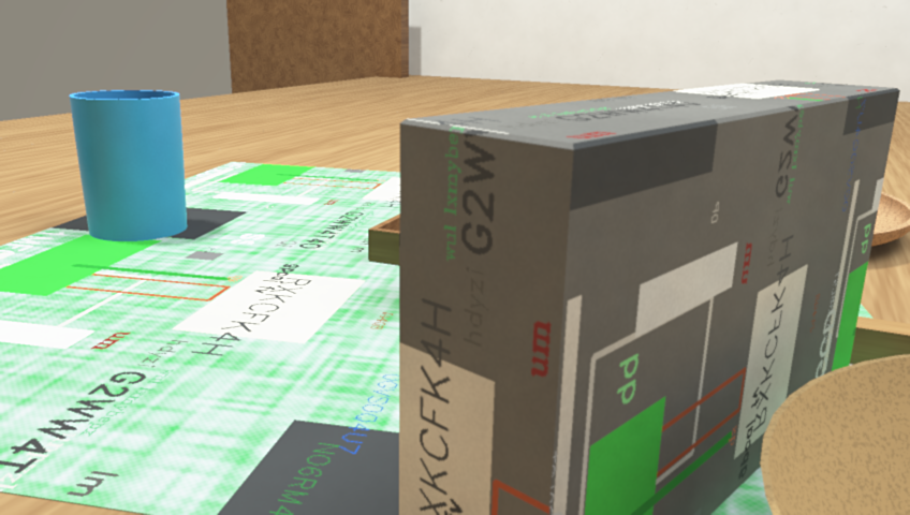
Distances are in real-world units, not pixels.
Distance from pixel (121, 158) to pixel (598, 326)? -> 34.5 cm
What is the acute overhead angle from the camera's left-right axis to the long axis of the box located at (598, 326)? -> 47°
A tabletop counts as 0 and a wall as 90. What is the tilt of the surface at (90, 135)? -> 89°
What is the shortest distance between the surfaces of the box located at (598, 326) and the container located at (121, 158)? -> 29.3 cm
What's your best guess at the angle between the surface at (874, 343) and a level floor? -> 90°
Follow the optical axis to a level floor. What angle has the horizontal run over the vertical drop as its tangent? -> 73°
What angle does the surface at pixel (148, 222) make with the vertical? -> 2°
